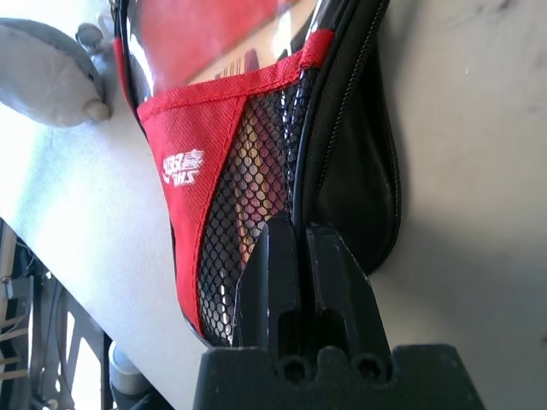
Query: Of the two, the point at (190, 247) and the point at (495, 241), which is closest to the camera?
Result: point at (495, 241)
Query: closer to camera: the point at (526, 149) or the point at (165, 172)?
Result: point at (526, 149)
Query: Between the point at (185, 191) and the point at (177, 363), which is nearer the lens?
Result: point at (185, 191)
